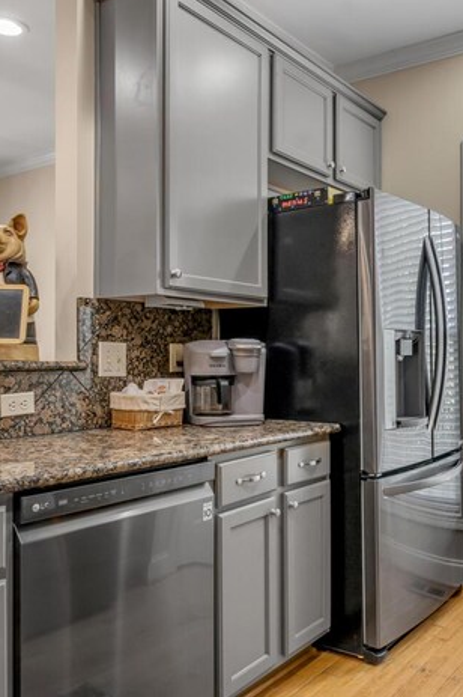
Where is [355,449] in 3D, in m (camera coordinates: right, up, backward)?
(0.49, -0.39, -2.50)

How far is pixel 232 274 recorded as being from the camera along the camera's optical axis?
101 inches

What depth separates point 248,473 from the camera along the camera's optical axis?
84.2 inches

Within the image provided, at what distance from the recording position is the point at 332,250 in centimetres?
255

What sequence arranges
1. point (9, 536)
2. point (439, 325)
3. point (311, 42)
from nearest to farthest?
1. point (9, 536)
2. point (439, 325)
3. point (311, 42)

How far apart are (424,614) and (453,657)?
273 mm

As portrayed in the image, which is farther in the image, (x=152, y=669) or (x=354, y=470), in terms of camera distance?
(x=354, y=470)

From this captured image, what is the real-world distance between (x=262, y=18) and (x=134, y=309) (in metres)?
1.31

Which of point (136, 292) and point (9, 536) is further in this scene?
point (136, 292)

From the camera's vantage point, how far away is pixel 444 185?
127 inches

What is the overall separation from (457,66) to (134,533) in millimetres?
2776

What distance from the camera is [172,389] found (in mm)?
2501

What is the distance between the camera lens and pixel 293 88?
9.66 ft

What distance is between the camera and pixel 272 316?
9.06 ft

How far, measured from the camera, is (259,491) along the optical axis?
2185 mm

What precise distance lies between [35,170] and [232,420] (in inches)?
157

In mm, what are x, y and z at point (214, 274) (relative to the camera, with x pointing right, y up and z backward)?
(-54, 273, -2476)

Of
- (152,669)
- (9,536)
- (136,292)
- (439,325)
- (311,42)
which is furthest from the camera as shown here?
(311,42)

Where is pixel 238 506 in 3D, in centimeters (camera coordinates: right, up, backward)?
(3, -51, -211)

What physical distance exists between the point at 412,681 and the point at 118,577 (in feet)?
4.22

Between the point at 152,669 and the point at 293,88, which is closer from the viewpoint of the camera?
the point at 152,669

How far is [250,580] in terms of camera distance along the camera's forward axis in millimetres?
2159

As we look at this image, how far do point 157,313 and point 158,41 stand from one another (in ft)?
3.28
